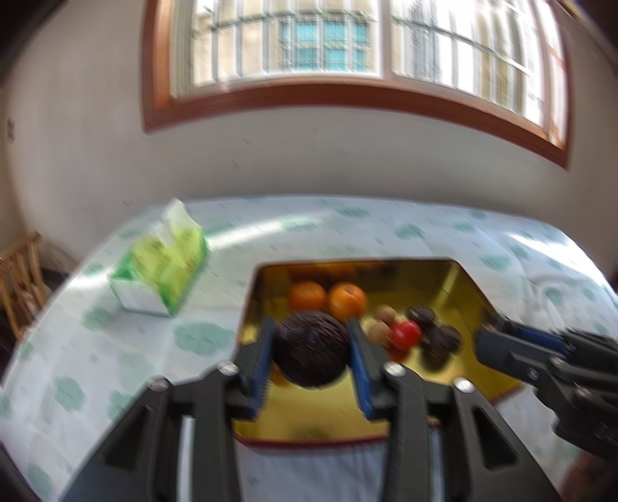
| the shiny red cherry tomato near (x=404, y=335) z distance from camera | 20 cm. |
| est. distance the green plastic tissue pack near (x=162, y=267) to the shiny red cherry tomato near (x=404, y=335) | 27 cm. |
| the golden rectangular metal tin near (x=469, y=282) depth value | 22 cm. |
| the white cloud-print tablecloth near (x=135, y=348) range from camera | 20 cm. |
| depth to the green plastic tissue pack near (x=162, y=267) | 24 cm. |
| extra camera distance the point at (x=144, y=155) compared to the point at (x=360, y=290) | 37 cm. |
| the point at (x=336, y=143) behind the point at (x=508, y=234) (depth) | 16 cm. |
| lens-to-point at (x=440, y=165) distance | 56 cm. |
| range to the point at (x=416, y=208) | 50 cm. |
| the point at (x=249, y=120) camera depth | 55 cm. |
